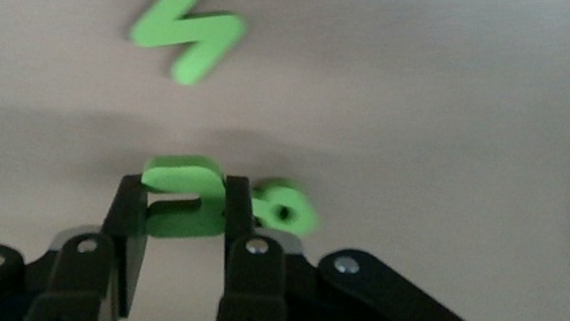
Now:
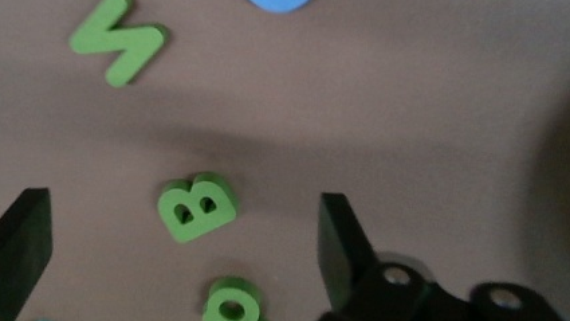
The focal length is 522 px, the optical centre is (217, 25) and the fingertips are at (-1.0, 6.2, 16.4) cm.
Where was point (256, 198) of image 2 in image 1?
[331, 202]
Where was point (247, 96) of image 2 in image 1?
[328, 90]
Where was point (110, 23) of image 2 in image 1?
[180, 11]
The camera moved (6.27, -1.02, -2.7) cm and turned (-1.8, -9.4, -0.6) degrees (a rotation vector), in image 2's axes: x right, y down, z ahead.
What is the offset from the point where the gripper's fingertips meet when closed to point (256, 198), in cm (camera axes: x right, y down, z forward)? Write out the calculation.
In image 1: (331, 202)
Lens distortion: small
Without the rotation = (331, 202) rotated by (1.8, 9.4, 0.6) degrees = (421, 194)
Shift in x = 421 - 256 = 165 px
Pixels from centre = 421 - 217 = 204 px
Depth = (focal length · move right - pixels from centre · move ahead) / shift = (522 · 6.27 - 204 · (-2.7)) / 165 = (3272.94 - (-550.8)) / 165 = 3823.74 / 165 = 23.2 cm
Right of the camera = (x - centre x) · depth / focal length = (256 - 217) · 23.2 / 522 = 1.7 cm
Down from the camera = (y - centre y) · depth / focal length = (198 - 25) · 23.2 / 522 = 7.7 cm
From the fingertips = (right, down, depth) - fingertips = (1.7, 7.7, 23.2) - (-1.0, 6.2, 16.4) = (2.7, 1.5, 6.8) cm
Between the fingers? no
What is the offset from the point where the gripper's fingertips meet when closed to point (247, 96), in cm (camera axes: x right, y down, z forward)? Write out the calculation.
In image 1: (328, 90)
Lens distortion: small
Without the rotation = (328, 90) rotated by (1.8, 9.4, 0.6) degrees = (420, 78)
Shift in x = 420 - 247 = 173 px
Pixels from centre = 420 - 217 = 203 px
Depth = (focal length · move right - pixels from centre · move ahead) / shift = (522 · 6.27 - 203 · (-2.7)) / 173 = (3272.94 - (-548.1)) / 173 = 3821.04 / 173 = 22.1 cm
Right of the camera = (x - centre x) · depth / focal length = (247 - 217) · 22.1 / 522 = 1.3 cm
Down from the camera = (y - centre y) · depth / focal length = (96 - 25) · 22.1 / 522 = 3.0 cm
From the fingertips = (right, down, depth) - fingertips = (1.3, 3.0, 22.1) - (-1.0, 6.2, 16.4) = (2.3, -3.2, 5.7) cm
Between the fingers? no
